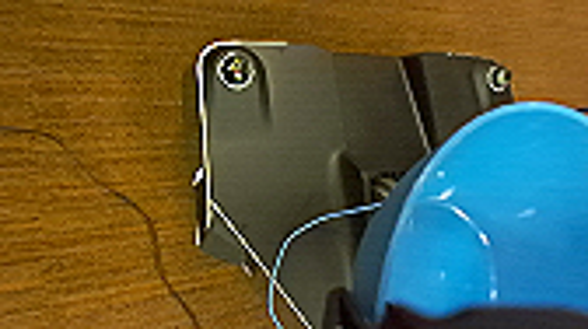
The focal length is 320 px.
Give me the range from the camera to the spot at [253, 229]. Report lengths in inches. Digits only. 17.4
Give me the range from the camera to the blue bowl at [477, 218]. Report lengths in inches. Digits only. 7.1
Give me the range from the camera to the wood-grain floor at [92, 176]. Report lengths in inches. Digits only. 26.4
